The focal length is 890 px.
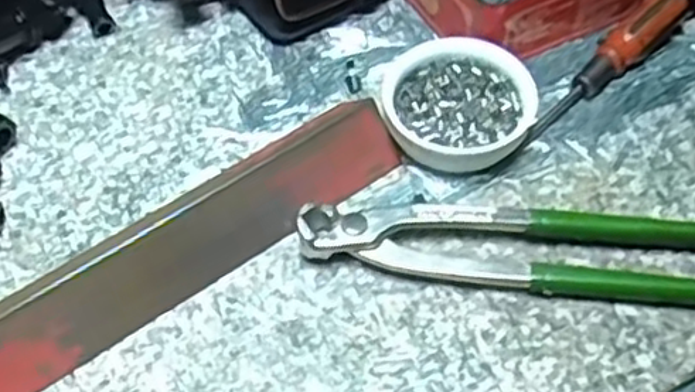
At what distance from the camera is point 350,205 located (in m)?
0.426

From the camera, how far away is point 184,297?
392mm

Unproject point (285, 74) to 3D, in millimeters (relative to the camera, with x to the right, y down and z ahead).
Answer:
(-34, -65, 476)

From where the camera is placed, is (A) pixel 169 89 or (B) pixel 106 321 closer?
(B) pixel 106 321

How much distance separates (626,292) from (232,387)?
0.567 ft

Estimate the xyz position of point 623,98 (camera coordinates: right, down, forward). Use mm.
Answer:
(142, -50, 464)

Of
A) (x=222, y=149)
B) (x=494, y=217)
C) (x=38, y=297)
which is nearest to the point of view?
(x=38, y=297)

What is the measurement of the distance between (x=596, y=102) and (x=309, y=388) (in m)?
0.216

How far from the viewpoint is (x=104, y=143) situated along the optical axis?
446mm

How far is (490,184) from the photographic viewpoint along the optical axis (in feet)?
1.419

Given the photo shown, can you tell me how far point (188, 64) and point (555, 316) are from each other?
0.775 ft

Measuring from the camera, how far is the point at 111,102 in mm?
465

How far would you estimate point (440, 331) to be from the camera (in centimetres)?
38.2

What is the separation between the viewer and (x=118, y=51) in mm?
489

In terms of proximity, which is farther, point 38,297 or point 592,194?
point 592,194

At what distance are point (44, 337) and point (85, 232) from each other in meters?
0.064

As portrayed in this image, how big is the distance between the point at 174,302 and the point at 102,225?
0.057 metres

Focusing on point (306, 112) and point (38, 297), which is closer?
point (38, 297)

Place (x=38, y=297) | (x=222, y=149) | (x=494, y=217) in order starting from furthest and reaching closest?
(x=222, y=149), (x=494, y=217), (x=38, y=297)

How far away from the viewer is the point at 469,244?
0.410 m

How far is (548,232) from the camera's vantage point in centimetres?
40.4

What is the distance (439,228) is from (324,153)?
0.064 meters

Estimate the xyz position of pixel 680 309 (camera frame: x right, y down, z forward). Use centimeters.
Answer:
(14.4, 4.9, 38.9)
